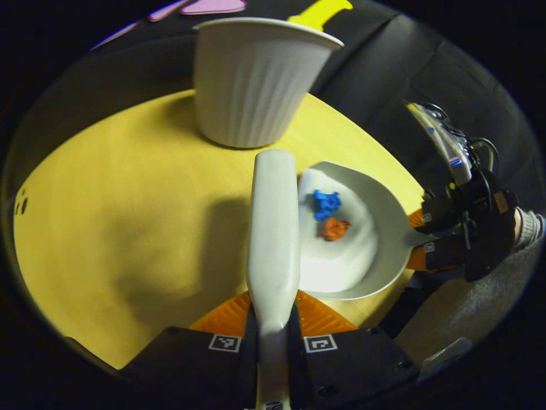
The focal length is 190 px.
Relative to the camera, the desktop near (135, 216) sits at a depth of nineteen centimetres.
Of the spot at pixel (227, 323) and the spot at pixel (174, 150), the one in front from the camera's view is the spot at pixel (227, 323).
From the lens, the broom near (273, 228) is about eleven centimetres away.
